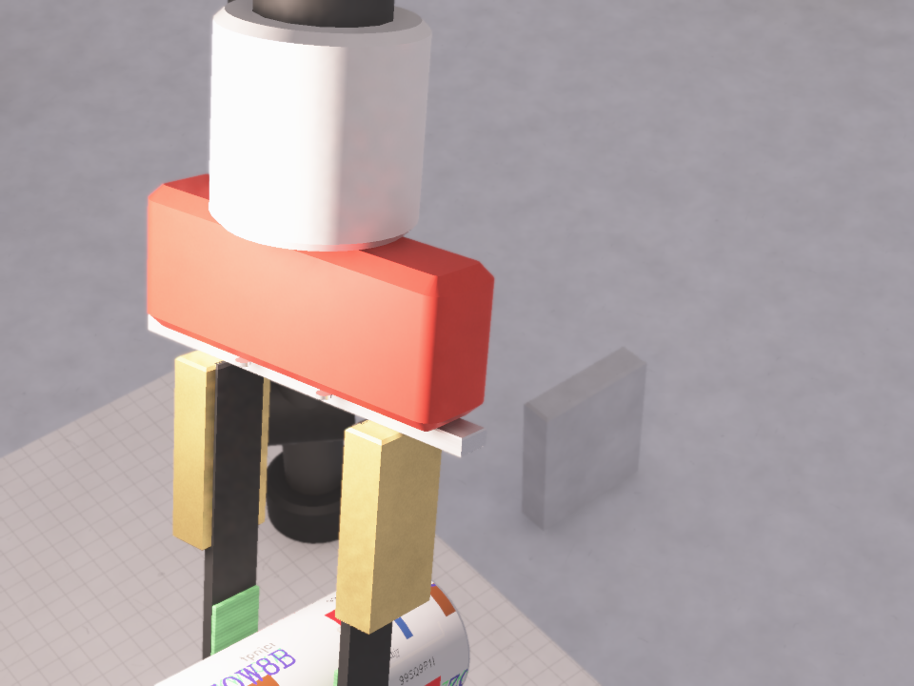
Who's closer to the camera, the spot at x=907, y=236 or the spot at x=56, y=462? The spot at x=56, y=462
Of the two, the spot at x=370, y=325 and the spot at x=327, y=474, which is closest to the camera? The spot at x=370, y=325
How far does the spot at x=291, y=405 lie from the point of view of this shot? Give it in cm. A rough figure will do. 105 cm
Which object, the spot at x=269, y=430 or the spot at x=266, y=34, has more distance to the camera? The spot at x=269, y=430
